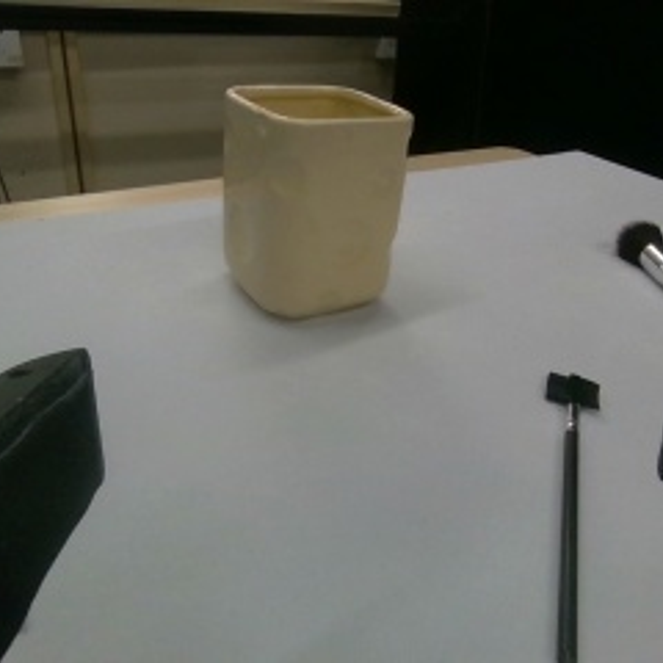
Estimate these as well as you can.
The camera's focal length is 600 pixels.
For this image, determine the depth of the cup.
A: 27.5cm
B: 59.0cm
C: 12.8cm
A: 27.5cm
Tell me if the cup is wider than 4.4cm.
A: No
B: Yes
B: Yes
